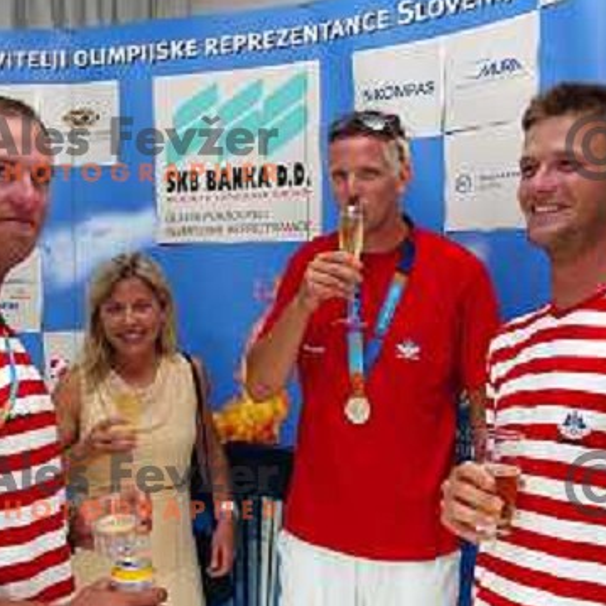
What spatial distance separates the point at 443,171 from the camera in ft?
6.56

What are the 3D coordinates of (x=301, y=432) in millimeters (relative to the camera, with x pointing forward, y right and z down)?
(2009, -4, 276)

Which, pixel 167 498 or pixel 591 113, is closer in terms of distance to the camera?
pixel 591 113

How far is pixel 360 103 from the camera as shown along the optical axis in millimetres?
2054

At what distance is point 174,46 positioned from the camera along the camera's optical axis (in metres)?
2.07

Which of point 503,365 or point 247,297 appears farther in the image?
point 247,297

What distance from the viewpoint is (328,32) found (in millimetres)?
2045

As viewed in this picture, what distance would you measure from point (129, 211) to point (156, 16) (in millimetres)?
421

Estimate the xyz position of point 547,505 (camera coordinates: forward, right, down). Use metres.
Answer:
(1.52, 0.39, 0.32)

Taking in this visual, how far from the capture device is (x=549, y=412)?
1510mm

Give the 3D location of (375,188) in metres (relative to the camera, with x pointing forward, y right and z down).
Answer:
(1.94, 0.15, -0.23)

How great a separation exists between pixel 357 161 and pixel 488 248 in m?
0.32

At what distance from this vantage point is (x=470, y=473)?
5.09 ft

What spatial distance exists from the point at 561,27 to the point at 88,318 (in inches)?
44.2

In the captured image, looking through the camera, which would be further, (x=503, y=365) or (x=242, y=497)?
(x=242, y=497)

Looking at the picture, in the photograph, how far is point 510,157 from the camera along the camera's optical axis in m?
1.92

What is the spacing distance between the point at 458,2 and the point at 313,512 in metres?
1.08

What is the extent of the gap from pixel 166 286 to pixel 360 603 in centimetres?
79

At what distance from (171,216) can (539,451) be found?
0.97 meters

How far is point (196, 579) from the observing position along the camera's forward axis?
2.15m

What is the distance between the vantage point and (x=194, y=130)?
6.75 feet
